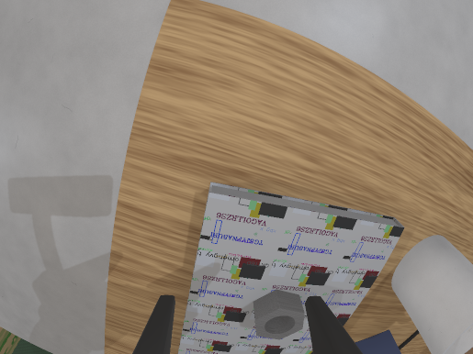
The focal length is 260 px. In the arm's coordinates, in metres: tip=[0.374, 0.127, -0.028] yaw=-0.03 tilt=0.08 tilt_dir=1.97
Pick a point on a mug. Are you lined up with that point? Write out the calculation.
Mug: pixel (438, 296)
Spot straight below the gripper: (236, 217)
Gap right in the image ~ 0.172 m
Gap up in the image ~ -0.047 m
Image right, in the arm's axes = (cos(yaw), sin(yaw)) = (cos(-0.03), sin(-0.03)) = (1.000, -0.030)
Image up, in the arm's axes = (-sin(yaw), cos(yaw)) = (0.030, 1.000)
Move = gap right * image right + gap up * image up = 0.172 * (1.000, -0.030) + (-0.047) * (0.030, 1.000) = (0.171, -0.052) m
Target = tip + move = (0.374, 0.127) + (0.171, -0.052) = (0.545, 0.075) m
Distance to move = sqrt(0.171**2 + (-0.052)**2) = 0.179 m
Lined up (within 0.02 m)? 0.179 >= 0.02, so no
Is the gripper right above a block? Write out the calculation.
Block: pixel (381, 353)
Spot straight below the gripper: (236, 217)
Gap right in the image ~ 0.197 m
Gap up in the image ~ -0.179 m
Image right, in the arm's axes = (cos(yaw), sin(yaw)) = (cos(-0.03), sin(-0.03)) = (1.000, -0.030)
Image up, in the arm's axes = (-sin(yaw), cos(yaw)) = (0.030, 1.000)
Move = gap right * image right + gap up * image up = 0.197 * (1.000, -0.030) + (-0.179) * (0.030, 1.000) = (0.192, -0.185) m
Target = tip + move = (0.374, 0.127) + (0.192, -0.185) = (0.566, -0.058) m
Distance to move = sqrt(0.192**2 + (-0.185)**2) = 0.267 m
Lined up (within 0.02 m)? 0.267 >= 0.02, so no
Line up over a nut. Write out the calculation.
Nut: pixel (275, 308)
Spot straight below the gripper: (236, 217)
Gap right in the image ~ 0.035 m
Gap up in the image ~ -0.067 m
Image right, in the arm's axes = (cos(yaw), sin(yaw)) = (cos(-0.03), sin(-0.03)) = (1.000, -0.030)
Image up, in the arm's axes = (-sin(yaw), cos(yaw)) = (0.030, 1.000)
Move = gap right * image right + gap up * image up = 0.035 * (1.000, -0.030) + (-0.067) * (0.030, 1.000) = (0.033, -0.068) m
Target = tip + move = (0.374, 0.127) + (0.033, -0.068) = (0.407, 0.059) m
Distance to move = sqrt(0.033**2 + (-0.068)**2) = 0.076 m
Lined up already (within 0.02 m)? 0.076 >= 0.02, so no
